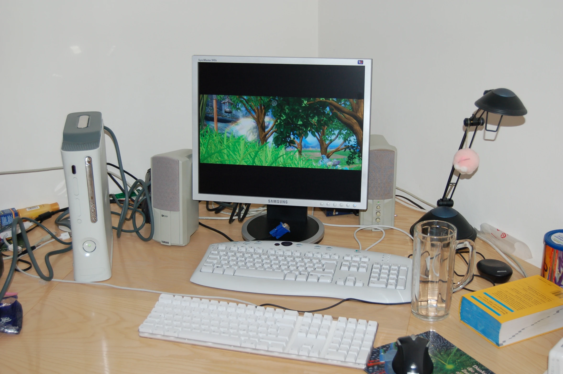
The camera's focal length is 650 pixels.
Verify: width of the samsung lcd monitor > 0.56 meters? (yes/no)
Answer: no
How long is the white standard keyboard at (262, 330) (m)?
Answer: ~0.42 meters
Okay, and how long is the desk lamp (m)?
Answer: ~0.39 meters
